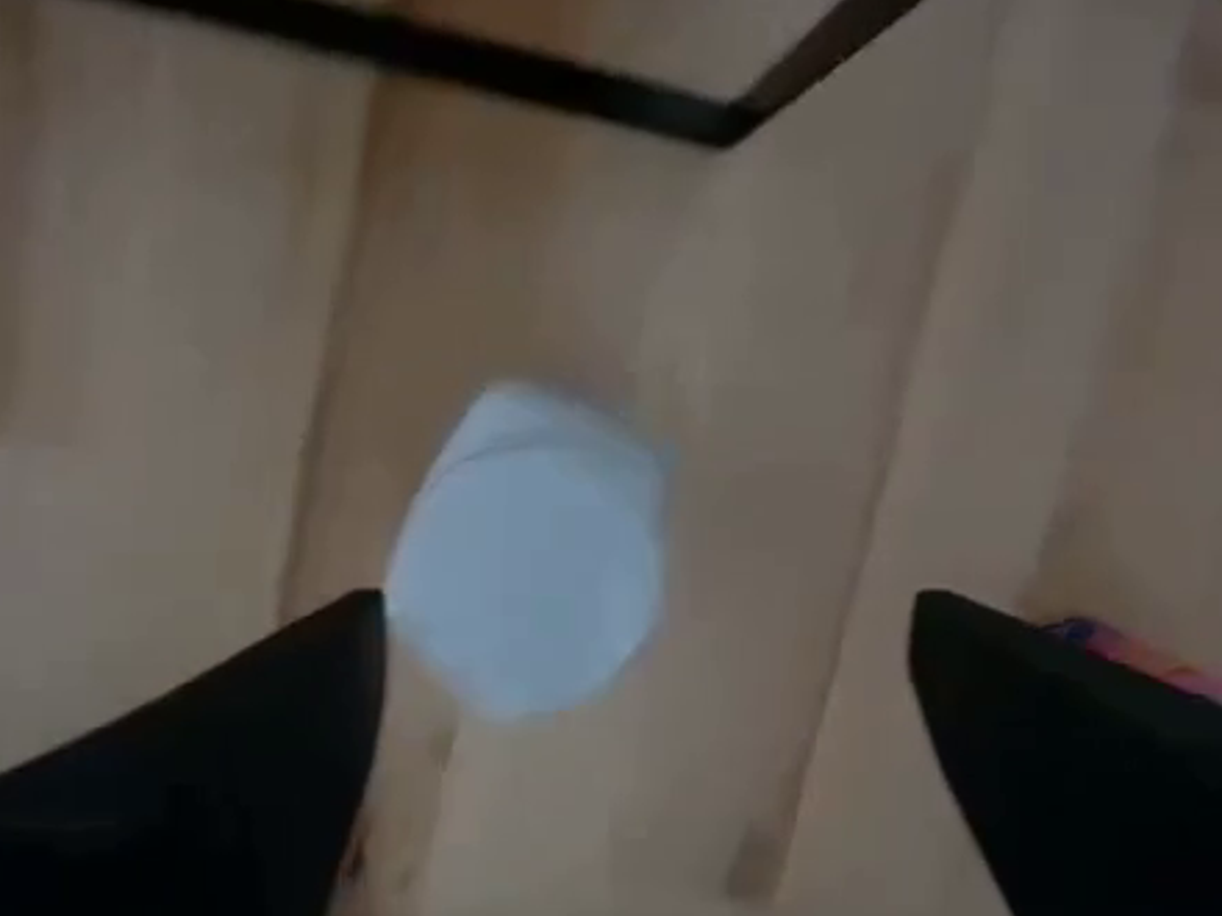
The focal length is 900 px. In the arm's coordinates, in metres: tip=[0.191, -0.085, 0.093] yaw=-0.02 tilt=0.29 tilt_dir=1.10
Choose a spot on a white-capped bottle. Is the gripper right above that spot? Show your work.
White-capped bottle: at (523, 548)
Spot straight below the gripper: (630, 597)
Gap right in the image ≈ -0.016 m
Gap up in the image ≈ 0.008 m
Image right, in the arm's axes = (cos(yaw), sin(yaw)) = (cos(-0.02), sin(-0.02)) = (1.000, -0.020)
Image up, in the arm's axes = (-sin(yaw), cos(yaw)) = (0.020, 1.000)
Move = gap right · image right + gap up · image up = -0.016 · (1.000, -0.020) + 0.008 · (0.020, 1.000) = (-0.016, 0.008) m
Goal = tip + move = (0.191, -0.085) + (-0.016, 0.008) = (0.175, -0.077) m
Length of the move = √((-0.016)² + 0.008²) = 0.018 m
Lined up (within 0.02 m)? 0.018 < 0.02, so yes
